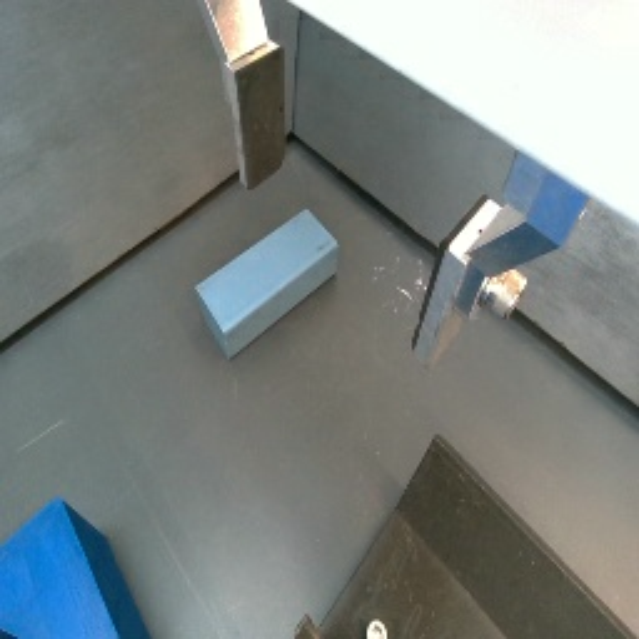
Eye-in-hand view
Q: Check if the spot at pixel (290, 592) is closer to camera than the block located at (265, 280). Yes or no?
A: yes
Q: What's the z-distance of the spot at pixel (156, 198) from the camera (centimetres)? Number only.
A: 32.3
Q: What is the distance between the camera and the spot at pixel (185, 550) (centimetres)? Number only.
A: 21.6
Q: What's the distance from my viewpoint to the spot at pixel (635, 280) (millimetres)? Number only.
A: 250
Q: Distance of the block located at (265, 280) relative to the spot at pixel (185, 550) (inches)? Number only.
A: 5.4
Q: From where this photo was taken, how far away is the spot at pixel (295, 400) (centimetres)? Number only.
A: 26.0
